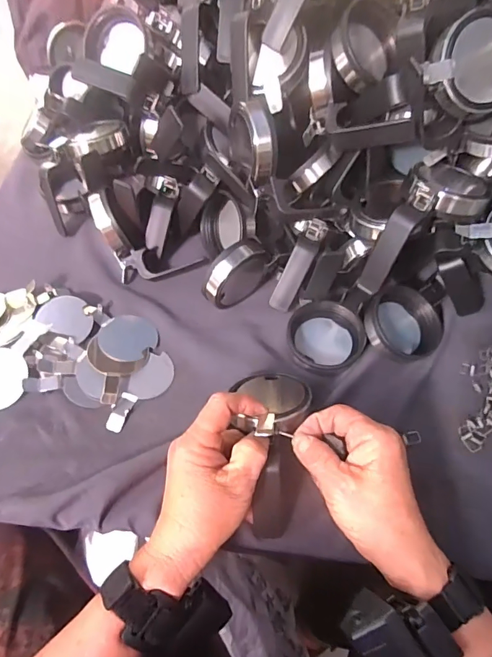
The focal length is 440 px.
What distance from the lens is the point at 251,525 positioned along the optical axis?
12.89 inches

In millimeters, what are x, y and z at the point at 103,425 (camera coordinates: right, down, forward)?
(-126, 87, 374)

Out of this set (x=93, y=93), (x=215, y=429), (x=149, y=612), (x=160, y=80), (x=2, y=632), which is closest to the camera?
(x=149, y=612)

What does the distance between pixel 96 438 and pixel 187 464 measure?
0.118 m

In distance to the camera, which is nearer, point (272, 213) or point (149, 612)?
point (149, 612)

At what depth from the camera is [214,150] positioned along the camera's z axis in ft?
1.477

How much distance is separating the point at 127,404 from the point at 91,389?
0.117 feet

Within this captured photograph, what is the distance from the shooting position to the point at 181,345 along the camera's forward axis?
0.424 meters

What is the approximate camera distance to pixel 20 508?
12.91 inches

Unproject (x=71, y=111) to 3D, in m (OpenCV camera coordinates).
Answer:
(-0.196, -0.239, 0.509)

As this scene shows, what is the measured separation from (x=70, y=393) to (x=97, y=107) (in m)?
0.341

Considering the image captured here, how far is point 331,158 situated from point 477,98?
0.385 feet

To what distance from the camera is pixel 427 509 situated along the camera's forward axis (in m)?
0.346

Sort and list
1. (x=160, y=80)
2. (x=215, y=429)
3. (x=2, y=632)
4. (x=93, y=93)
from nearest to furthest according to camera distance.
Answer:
(x=215, y=429), (x=2, y=632), (x=160, y=80), (x=93, y=93)

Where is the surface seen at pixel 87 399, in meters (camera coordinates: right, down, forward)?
(-0.144, 0.065, 0.384)

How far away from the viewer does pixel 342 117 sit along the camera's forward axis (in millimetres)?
419

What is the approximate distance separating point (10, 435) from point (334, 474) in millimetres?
276

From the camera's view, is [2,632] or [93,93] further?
[93,93]

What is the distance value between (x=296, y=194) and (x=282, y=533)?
0.308 m

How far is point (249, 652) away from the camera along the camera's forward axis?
372mm

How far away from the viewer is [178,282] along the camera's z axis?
471 mm

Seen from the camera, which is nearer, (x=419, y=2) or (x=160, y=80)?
(x=419, y=2)

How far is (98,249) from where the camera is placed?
1.595 feet
